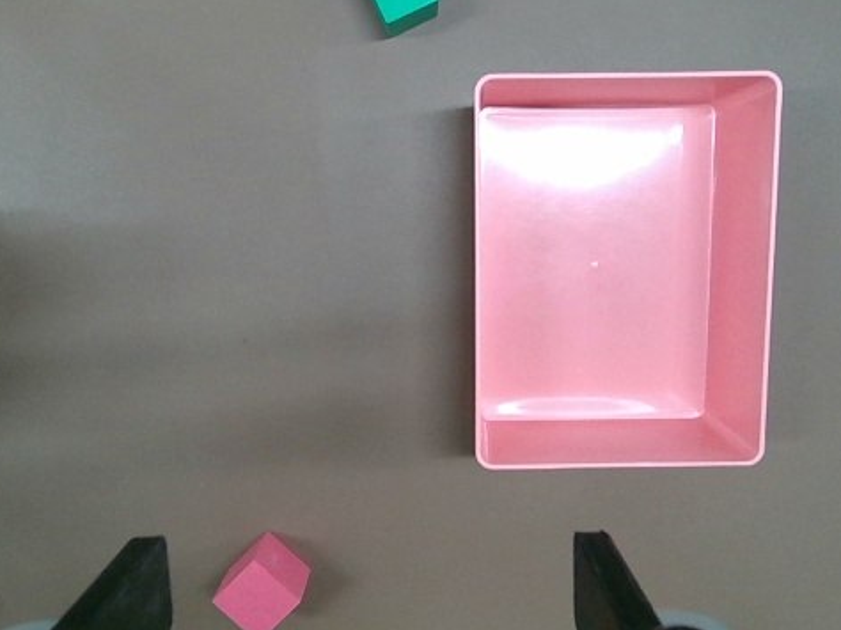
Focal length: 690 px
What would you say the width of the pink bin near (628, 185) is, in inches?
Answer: 9.9 in
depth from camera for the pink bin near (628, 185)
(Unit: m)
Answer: 0.638 m
